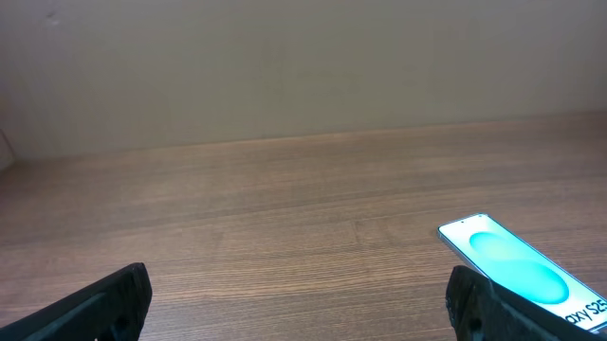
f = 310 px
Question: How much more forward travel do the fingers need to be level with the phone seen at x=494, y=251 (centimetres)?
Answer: 17.1

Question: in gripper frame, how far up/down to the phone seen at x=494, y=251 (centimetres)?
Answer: down 13.6

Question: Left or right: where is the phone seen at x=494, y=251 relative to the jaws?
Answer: right

